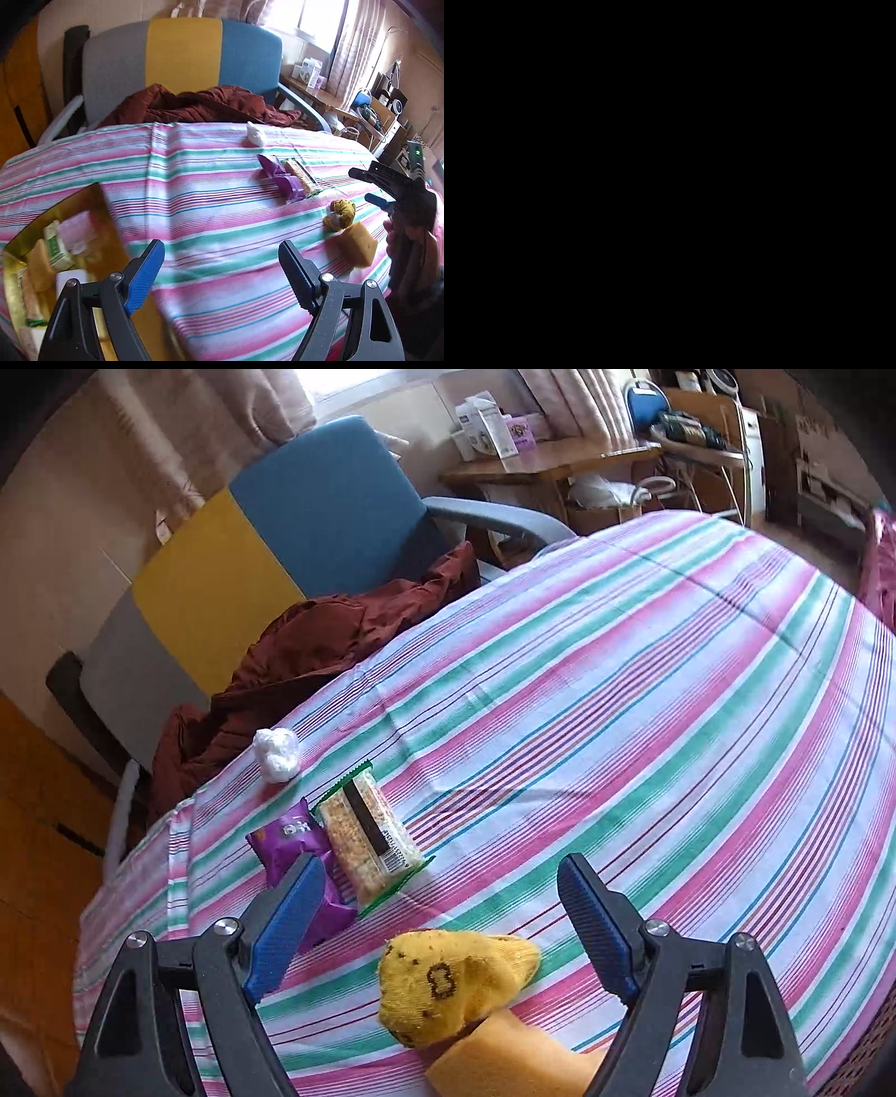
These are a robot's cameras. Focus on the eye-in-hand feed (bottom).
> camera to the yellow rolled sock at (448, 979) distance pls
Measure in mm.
The yellow rolled sock at (448, 979) is at a depth of 115 millimeters.
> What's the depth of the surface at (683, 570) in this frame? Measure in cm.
The camera sees the surface at (683, 570) at a depth of 25.7 centimeters.
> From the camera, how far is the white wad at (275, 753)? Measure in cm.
The white wad at (275, 753) is at a depth of 29.8 centimeters.
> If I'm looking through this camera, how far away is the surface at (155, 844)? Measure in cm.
The distance between the lens and the surface at (155, 844) is 38.1 centimeters.
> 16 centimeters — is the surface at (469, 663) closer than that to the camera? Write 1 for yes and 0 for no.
0
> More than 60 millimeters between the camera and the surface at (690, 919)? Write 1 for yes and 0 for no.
1
